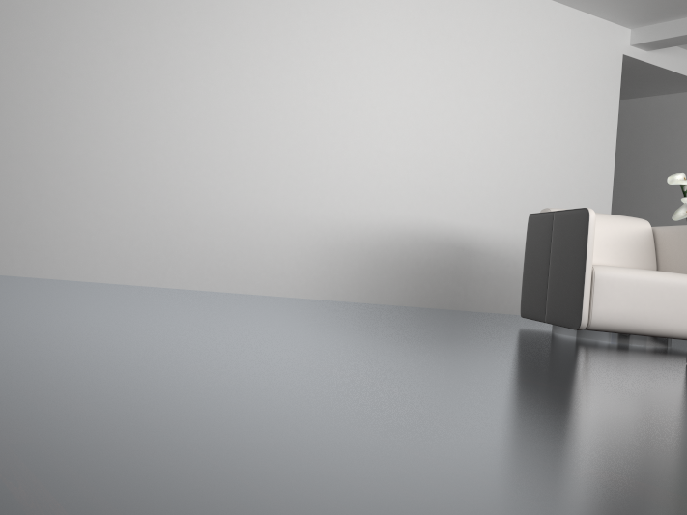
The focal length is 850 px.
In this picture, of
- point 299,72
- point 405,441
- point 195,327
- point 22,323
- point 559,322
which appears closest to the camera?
point 405,441

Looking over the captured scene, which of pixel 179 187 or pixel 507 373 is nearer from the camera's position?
pixel 507 373

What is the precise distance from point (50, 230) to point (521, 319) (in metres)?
3.09

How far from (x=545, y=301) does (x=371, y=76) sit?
2009 mm

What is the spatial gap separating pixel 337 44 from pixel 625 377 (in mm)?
3490

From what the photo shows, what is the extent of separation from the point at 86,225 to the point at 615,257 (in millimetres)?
2960

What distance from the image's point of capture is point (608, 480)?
1.21 metres

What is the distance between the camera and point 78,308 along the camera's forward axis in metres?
3.05

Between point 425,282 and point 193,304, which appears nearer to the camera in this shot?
point 193,304

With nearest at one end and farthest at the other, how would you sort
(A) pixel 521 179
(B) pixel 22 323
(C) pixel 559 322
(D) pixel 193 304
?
(B) pixel 22 323 < (D) pixel 193 304 < (C) pixel 559 322 < (A) pixel 521 179

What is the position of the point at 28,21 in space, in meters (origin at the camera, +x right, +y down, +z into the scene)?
(-1.68, -1.26, 4.50)

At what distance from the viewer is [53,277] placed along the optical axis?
15.3ft

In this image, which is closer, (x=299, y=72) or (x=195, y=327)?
(x=195, y=327)

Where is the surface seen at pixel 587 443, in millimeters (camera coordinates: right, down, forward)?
(419, 315, 1484)

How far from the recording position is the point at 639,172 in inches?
335

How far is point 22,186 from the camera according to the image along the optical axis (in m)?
4.55

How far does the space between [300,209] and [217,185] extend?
0.59 meters

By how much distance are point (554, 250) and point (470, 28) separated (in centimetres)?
227

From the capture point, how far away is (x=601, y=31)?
6878mm

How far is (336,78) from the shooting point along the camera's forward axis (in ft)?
18.2

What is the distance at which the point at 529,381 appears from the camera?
7.54 feet

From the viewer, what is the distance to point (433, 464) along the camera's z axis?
3.95 feet

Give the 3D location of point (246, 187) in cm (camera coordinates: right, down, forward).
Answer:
(-59, -43, 524)
